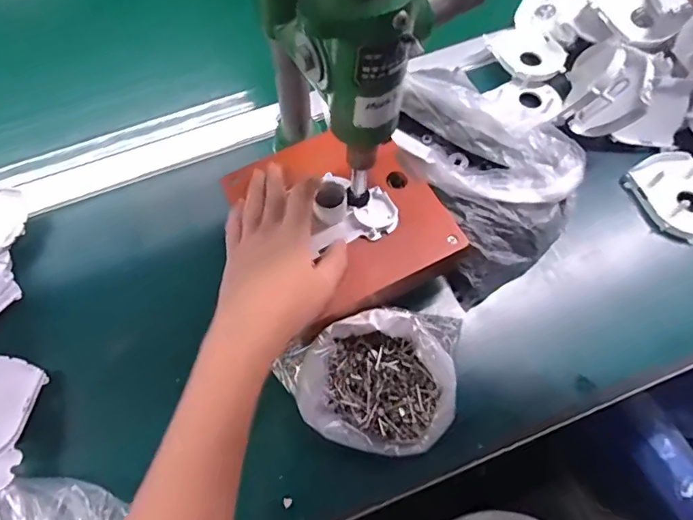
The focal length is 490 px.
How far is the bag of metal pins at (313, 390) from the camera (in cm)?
36.8
